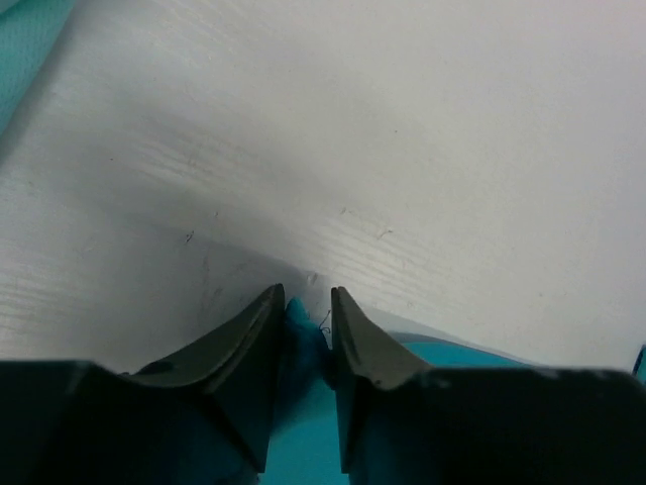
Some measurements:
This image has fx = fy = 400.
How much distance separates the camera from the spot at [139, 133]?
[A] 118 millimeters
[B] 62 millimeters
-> [A]
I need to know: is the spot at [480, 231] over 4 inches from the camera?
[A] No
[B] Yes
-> [B]
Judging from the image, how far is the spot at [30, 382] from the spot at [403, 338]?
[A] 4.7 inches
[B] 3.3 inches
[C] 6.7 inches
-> [C]
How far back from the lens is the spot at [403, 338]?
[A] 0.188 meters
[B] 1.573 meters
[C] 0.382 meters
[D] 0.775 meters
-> [A]
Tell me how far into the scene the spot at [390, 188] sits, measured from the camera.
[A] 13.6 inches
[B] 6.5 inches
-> [B]
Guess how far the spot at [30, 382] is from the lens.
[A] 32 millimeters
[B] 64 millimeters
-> [A]
